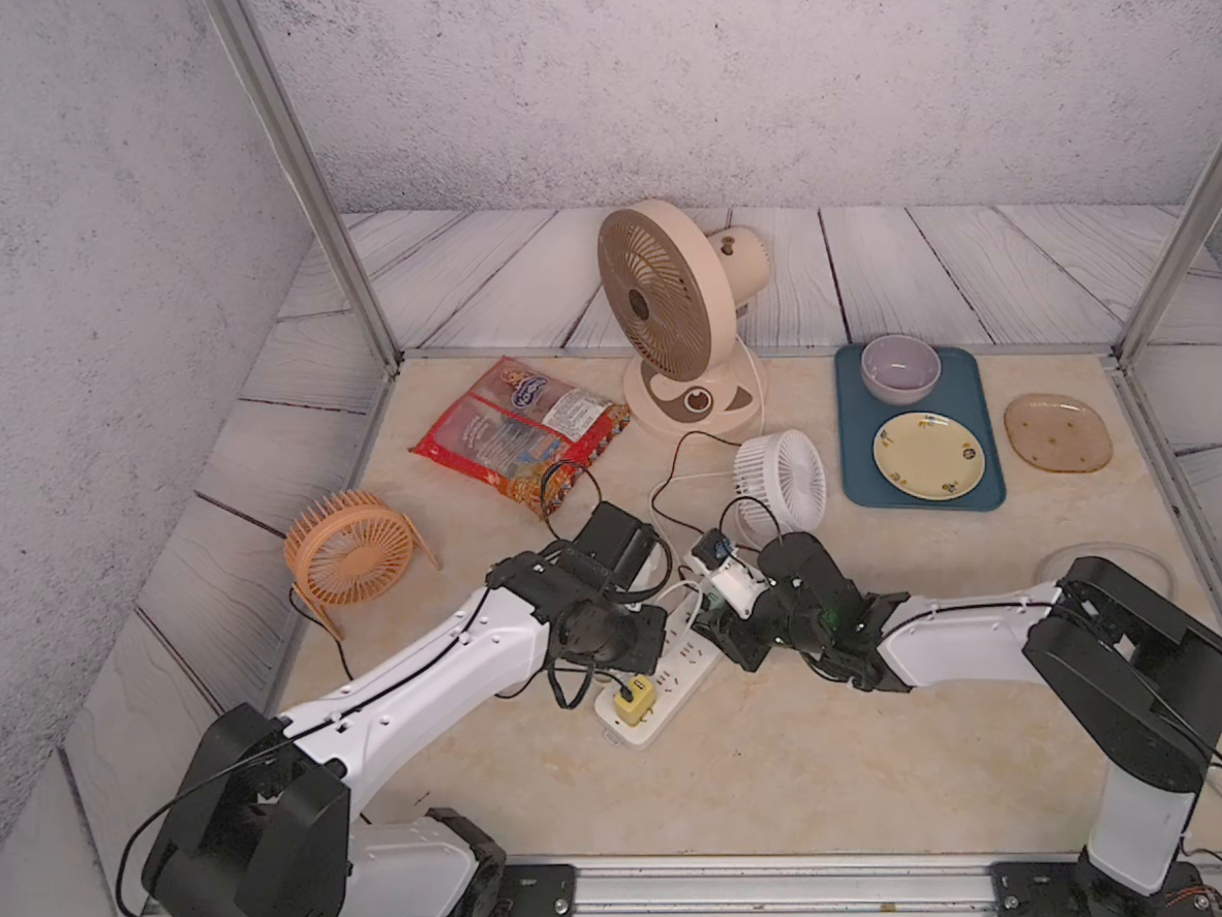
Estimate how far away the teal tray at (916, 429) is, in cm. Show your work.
Edges: (838, 429), (993, 429)
Actual size ≈ 21.9 cm
Apparent size = 993 − 838 = 155 px
Focal length ≈ 780 px
Depth = focal length × actual size ÷ apparent size = 780 × 21.9 ÷ 155 = 110.2 cm
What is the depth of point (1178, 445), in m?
1.162
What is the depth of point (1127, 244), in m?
1.128
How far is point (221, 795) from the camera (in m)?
0.420
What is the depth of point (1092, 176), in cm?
104.6
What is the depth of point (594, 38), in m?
0.910
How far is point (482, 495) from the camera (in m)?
1.054
